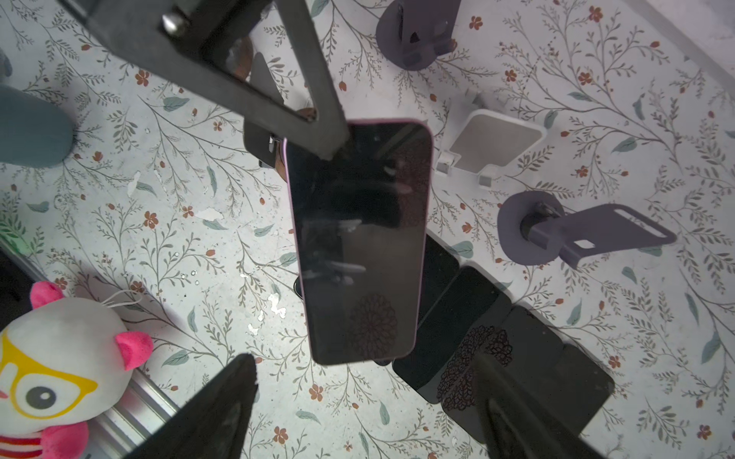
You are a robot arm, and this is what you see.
What's the sideways correction so the jaws line up with the empty white phone stand at (489, 146), in centimeters?
Answer:
Right 12.1 centimeters.
vertical offset, wrist-cam image, gripper line to the empty white phone stand at (489, 146)
Give it in centimeters.
Answer:
Up 3.8 centimeters.
Robot self-check: advance 30 centimeters in gripper direction; still short of the empty white phone stand at (489, 146)?
Answer:
No.
